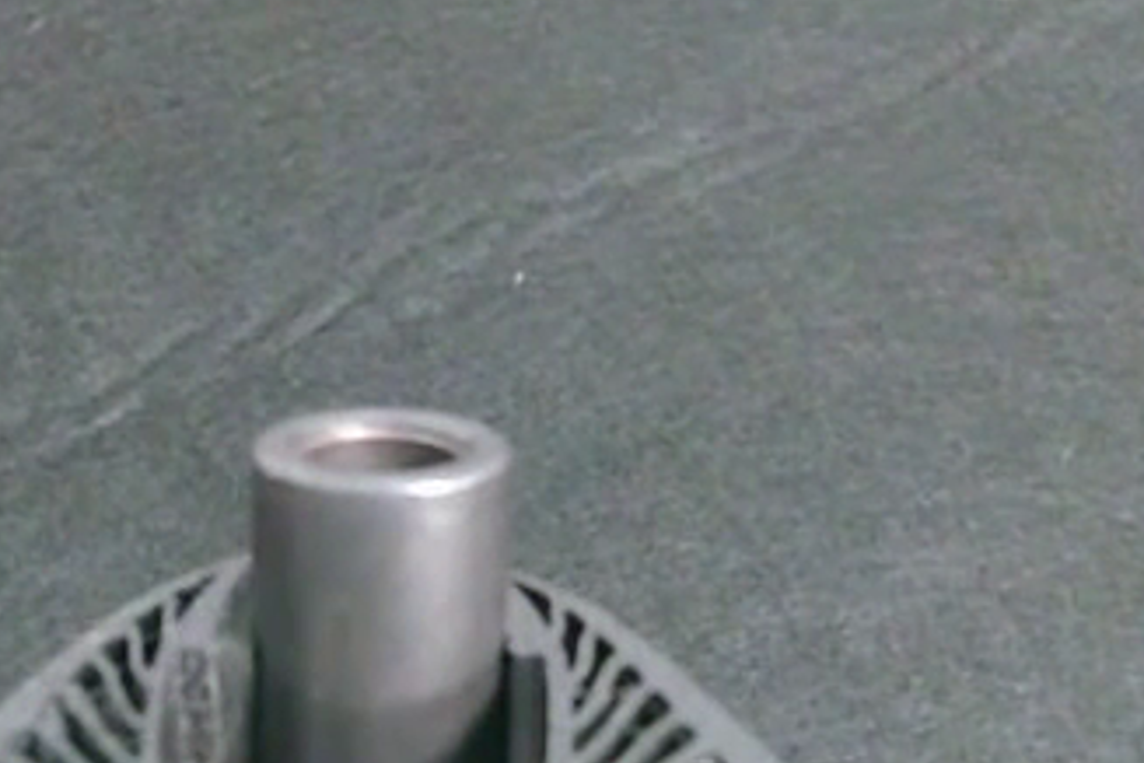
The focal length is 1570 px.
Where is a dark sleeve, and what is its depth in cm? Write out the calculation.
Location: (383, 526)
Edge pixels: (253, 673), (505, 673)
Span in the image = 505 - 253 = 252 px
True span: about 1.9 cm
Distance from the camera = focal length * true span / span in the image = 1570 * 1.9 / 252 = 11.8 cm
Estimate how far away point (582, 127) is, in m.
0.299
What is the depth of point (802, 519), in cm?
25.3
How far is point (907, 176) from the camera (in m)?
0.299
